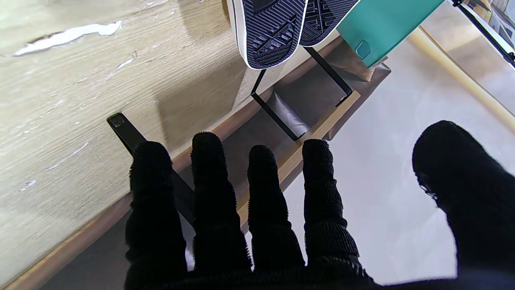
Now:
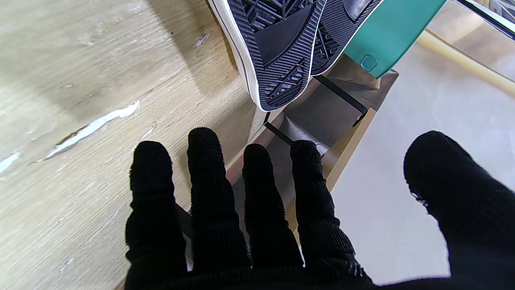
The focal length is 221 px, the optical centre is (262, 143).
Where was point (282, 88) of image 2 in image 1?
[271, 46]
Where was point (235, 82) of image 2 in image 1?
[226, 35]
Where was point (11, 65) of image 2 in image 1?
out of view
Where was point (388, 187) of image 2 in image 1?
[358, 175]
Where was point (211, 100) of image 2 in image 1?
[198, 47]
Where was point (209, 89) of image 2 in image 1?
[197, 33]
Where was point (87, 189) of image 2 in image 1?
[56, 105]
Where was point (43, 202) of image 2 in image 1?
[8, 105]
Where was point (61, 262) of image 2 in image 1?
[23, 181]
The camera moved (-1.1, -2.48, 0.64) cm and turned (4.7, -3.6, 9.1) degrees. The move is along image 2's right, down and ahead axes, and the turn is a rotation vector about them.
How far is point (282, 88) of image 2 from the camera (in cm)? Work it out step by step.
In image 1: (271, 46)
Lens distortion: small
Corrected for the turn = (271, 46) rotated by (-4.7, 3.6, -9.1) degrees = (271, 65)
Disparity in y = 65 − 88 = -23 px
Pixels from centre = 65 − 143 = -78 px
Depth = (focal length × move down − pixels from centre × move ahead) / disparity = (221 × (-2.48) − (-78) × 0.64) / (-23) = (-548.08 − (-49.92)) / (-23) = -498.16 / (-23) = 21.7 cm
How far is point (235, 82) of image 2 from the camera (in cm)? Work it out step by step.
In image 1: (226, 35)
Lens distortion: small
Corrected for the turn = (226, 35) rotated by (-4.7, 3.6, -9.1) degrees = (227, 63)
Disparity in y = 63 − 82 = -19 px
Pixels from centre = 63 − 143 = -80 px
Depth = (focal length × move down − pixels from centre × move ahead) / disparity = (221 × (-2.48) − (-80) × 0.64) / (-19) = (-548.08 − (-51.2)) / (-19) = -496.88 / (-19) = 26.2 cm
